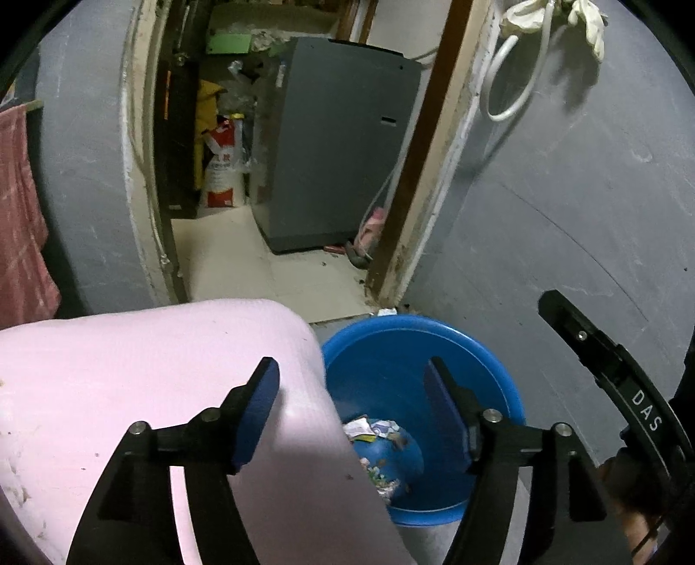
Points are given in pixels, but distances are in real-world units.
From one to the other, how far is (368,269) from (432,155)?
50.4 centimetres

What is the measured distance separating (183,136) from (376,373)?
4.113ft

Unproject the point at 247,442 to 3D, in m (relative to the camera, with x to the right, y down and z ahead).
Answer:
(-0.033, 0.049, 0.073)

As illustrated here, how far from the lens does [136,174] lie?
13.88 inches

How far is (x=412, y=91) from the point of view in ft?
2.558

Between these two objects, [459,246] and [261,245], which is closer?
[459,246]

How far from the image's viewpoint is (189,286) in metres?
0.858

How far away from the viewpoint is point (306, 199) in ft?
3.082

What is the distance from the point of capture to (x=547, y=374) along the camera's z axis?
0.509 metres

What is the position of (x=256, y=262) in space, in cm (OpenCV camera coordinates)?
(-36.7, -12.0, 102.0)

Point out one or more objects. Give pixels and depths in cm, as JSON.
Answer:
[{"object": "blue tub", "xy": [486, 370], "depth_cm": 32.1}]

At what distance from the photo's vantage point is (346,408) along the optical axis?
44.3 cm

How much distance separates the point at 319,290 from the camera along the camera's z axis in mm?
980

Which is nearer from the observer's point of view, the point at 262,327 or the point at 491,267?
the point at 262,327

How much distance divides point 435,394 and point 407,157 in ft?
2.490

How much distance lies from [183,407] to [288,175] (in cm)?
86.4

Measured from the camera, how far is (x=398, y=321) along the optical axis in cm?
35.7

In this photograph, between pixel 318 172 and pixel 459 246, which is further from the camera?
pixel 318 172
